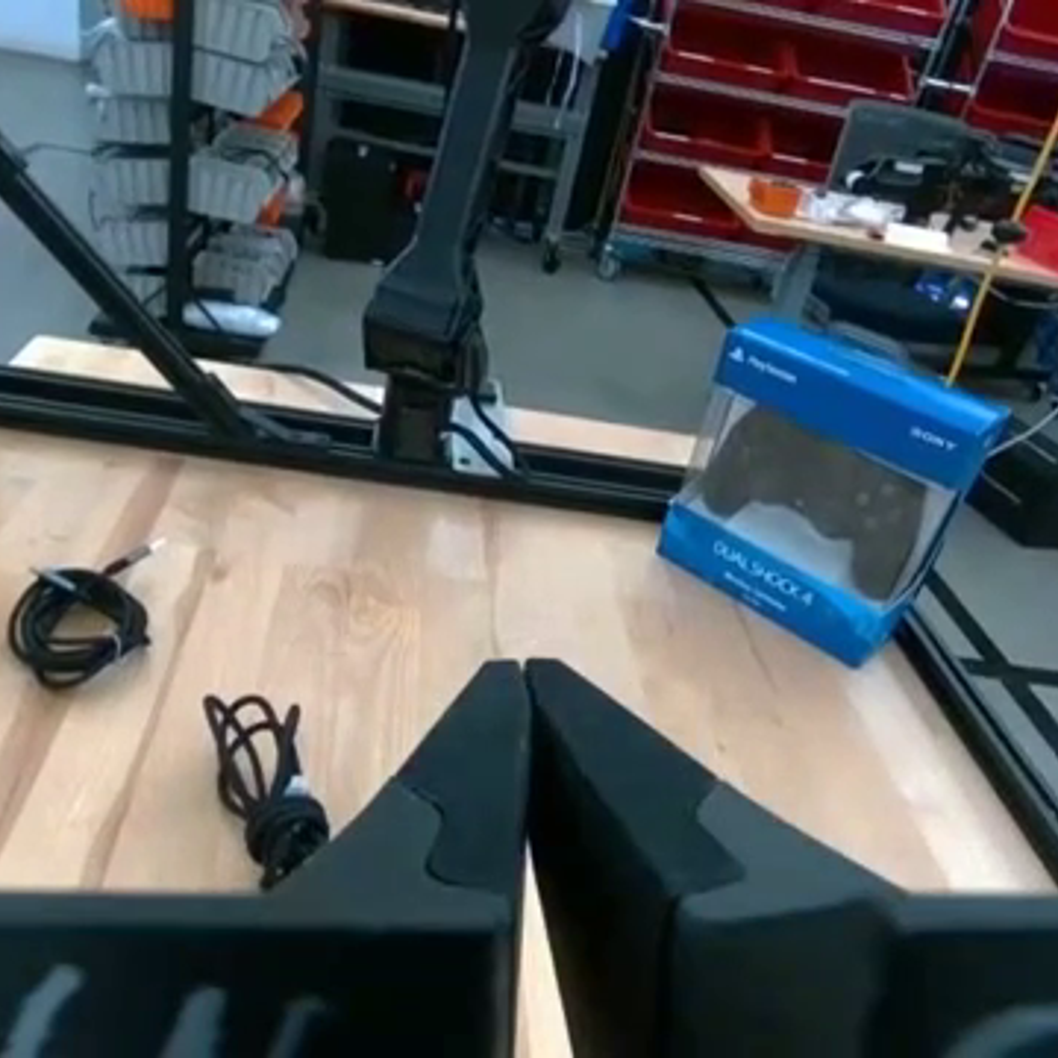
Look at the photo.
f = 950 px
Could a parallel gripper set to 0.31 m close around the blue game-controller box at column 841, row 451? Yes
